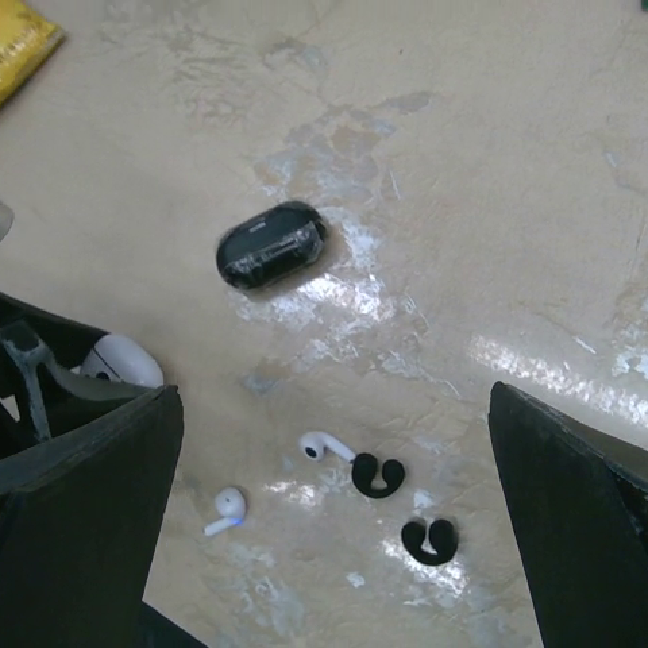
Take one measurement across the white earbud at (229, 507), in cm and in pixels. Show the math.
Real span ≈ 2.5 cm
Edge pixels: (221, 530), (236, 489)
Span in pixels = sqrt((236 - 221)^2 + (530 - 489)^2) = 44 px
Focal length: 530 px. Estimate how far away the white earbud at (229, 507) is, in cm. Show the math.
Depth = focal length * real span / span in pixels = 530 * 2.5 / 44 = 30.1 cm
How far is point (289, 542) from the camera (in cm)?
28.5
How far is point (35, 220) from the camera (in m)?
0.38
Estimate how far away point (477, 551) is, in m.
0.26
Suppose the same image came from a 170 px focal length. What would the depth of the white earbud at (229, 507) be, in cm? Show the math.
Depth = focal length * real span / span in pixels = 170 * 2.5 / 44 = 9.7 cm
